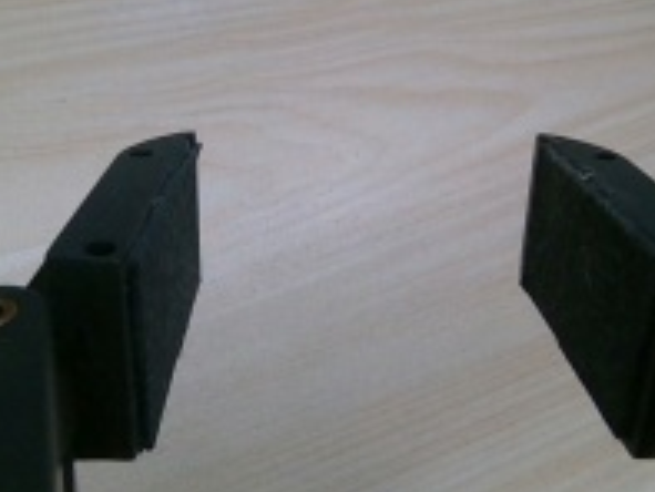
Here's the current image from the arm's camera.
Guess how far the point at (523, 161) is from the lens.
0.229 m
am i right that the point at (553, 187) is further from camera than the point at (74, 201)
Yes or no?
No
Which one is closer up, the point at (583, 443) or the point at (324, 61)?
The point at (583, 443)
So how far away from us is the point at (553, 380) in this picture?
0.196 m
